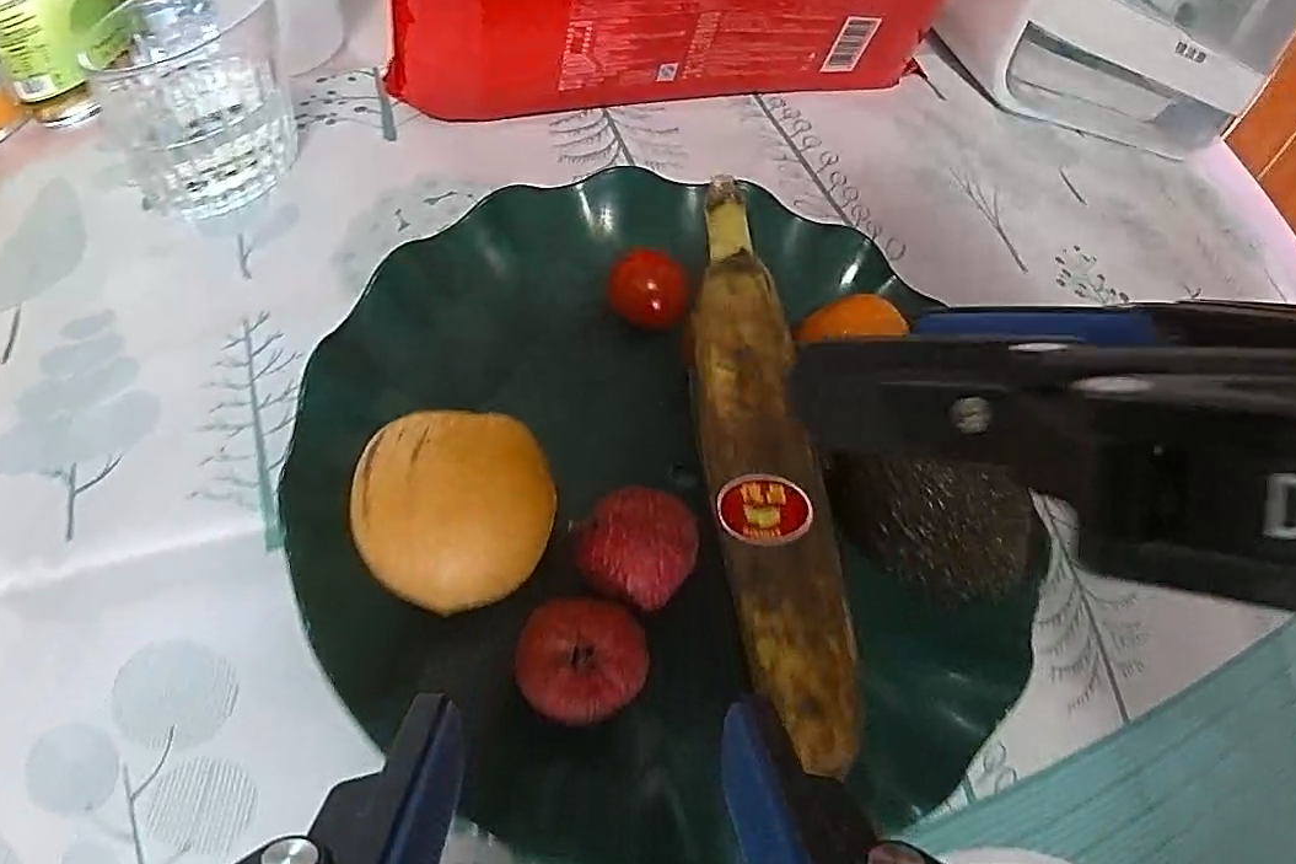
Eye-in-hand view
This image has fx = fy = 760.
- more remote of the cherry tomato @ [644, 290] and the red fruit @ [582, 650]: the cherry tomato
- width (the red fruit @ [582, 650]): 3.4 cm
